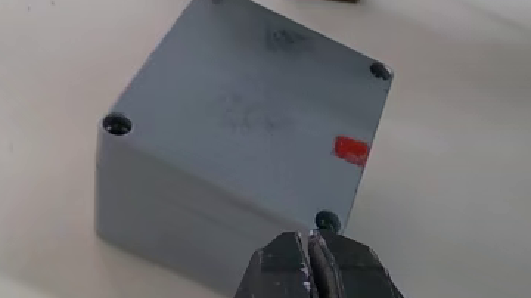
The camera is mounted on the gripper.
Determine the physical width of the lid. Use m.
0.066 meters, roughly.
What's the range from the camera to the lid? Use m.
Somewhere near 0.165 meters.
